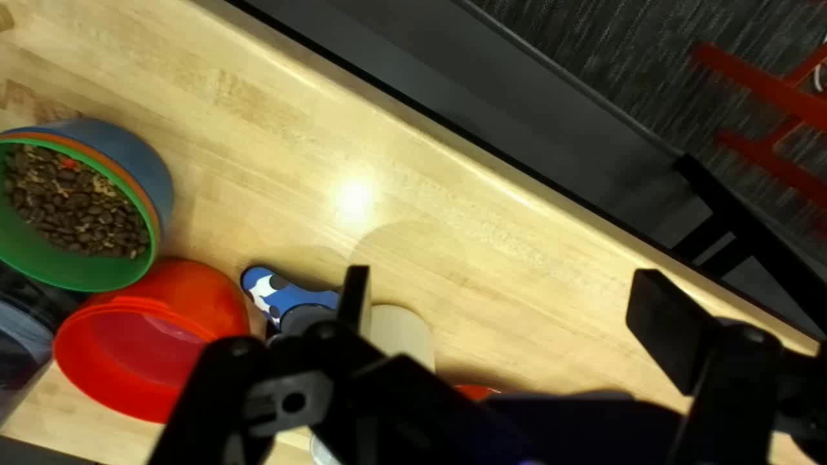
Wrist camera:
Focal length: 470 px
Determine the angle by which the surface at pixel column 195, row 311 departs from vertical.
13°
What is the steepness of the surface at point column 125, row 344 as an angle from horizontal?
51°
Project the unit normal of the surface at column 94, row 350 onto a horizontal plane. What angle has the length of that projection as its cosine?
21°
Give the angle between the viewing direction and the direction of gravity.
35°
